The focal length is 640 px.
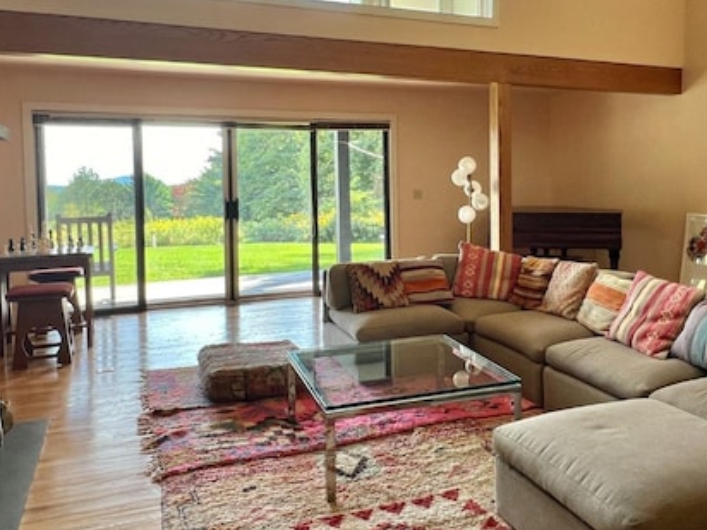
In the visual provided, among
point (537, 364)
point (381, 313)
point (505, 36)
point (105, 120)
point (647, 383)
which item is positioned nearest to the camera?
point (647, 383)

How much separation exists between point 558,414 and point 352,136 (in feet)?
17.5

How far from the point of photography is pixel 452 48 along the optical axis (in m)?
5.24

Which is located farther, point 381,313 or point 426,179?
point 426,179

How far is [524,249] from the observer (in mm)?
6817

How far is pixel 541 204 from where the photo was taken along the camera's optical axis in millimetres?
8045

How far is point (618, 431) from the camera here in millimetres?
2199

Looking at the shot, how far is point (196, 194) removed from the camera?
6.79 meters

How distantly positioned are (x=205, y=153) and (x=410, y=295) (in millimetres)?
3282

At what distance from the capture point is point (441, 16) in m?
5.16

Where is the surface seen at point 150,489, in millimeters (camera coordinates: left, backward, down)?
(865, -2961, 960)

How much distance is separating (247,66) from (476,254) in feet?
7.35

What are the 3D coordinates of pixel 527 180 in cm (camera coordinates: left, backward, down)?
(-226, -806, -109)

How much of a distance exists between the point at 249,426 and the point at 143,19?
292cm

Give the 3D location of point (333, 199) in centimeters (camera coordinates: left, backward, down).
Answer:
(21, -733, -75)

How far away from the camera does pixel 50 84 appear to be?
20.1 ft

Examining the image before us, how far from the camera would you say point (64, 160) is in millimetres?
6354

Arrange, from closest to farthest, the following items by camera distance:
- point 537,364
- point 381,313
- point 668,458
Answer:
point 668,458
point 537,364
point 381,313

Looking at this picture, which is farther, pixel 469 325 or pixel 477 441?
pixel 469 325

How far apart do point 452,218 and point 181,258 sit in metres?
3.14

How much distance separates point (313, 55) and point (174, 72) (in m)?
2.04

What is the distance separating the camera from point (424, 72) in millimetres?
5209
